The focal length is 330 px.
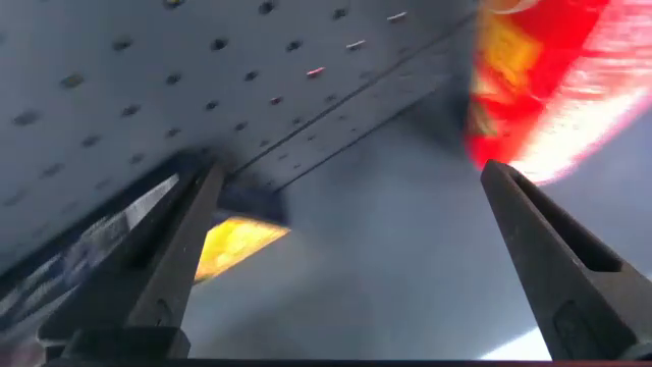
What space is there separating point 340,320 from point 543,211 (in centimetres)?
14.8

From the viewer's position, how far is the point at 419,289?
201mm

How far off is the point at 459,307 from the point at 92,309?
0.183 m

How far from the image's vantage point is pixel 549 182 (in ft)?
0.645

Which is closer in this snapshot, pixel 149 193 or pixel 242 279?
pixel 149 193

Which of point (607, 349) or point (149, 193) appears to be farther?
point (149, 193)

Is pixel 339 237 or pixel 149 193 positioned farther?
pixel 339 237

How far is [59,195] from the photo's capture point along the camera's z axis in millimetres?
131

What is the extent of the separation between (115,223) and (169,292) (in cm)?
8.8

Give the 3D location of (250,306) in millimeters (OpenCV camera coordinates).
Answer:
(-52, 82, 231)

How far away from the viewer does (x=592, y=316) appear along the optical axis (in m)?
0.072

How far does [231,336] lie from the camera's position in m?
0.229

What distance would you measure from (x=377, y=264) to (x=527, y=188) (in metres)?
0.122

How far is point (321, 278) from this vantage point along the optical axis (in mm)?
221

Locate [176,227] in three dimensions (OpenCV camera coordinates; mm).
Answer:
(-40, 11, 89)

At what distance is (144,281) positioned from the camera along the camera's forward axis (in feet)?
0.239

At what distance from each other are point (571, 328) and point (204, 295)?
0.737 feet

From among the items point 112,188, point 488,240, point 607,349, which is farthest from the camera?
point 488,240

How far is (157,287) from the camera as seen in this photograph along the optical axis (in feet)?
0.250

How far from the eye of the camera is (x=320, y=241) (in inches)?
8.96

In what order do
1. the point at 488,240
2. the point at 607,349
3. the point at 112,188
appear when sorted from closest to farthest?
the point at 607,349 → the point at 112,188 → the point at 488,240

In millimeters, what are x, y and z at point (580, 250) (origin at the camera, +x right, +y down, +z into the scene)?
(65, 16, 85)

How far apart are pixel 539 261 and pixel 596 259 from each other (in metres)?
0.012
